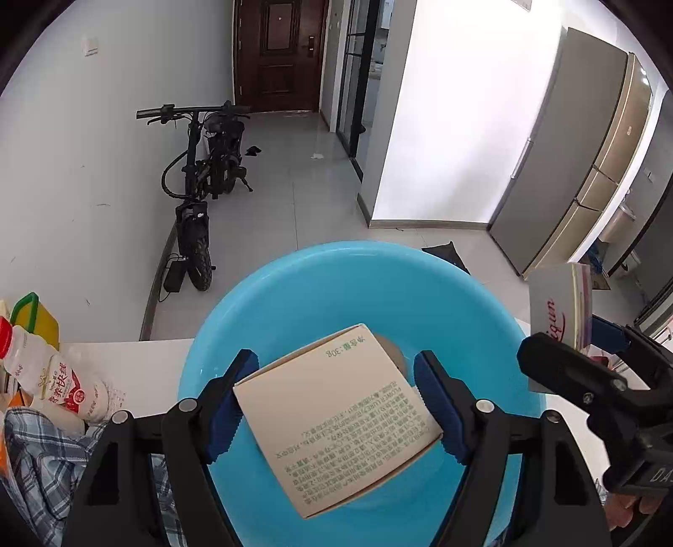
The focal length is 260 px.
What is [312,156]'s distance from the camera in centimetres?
218.2

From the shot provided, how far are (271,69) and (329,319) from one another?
376.7 cm

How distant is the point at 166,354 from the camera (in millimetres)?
275

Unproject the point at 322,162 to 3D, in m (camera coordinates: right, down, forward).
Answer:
(-0.118, -1.084, 2.106)

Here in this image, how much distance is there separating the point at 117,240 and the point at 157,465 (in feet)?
3.349

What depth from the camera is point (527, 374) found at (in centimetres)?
8.4

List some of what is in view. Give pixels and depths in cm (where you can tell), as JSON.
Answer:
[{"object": "tan box", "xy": [336, 417], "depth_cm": 8.0}, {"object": "bike", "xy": [202, 177]}, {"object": "blue tub", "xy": [336, 273], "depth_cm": 25.1}]

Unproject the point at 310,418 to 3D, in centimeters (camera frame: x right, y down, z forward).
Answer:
(-0.9, 4.5, 7.9)

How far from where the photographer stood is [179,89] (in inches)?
44.51

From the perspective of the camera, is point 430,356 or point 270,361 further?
point 270,361

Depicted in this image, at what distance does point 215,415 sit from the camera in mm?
71

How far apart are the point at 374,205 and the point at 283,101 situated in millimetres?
2747

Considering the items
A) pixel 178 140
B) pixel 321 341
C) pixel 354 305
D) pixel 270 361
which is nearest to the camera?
pixel 321 341

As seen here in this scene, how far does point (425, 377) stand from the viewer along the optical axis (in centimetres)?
10.1

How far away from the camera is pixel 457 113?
1004 millimetres

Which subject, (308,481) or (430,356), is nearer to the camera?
(308,481)

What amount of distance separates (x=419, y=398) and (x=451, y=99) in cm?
139.4

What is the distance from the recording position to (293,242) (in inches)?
56.96
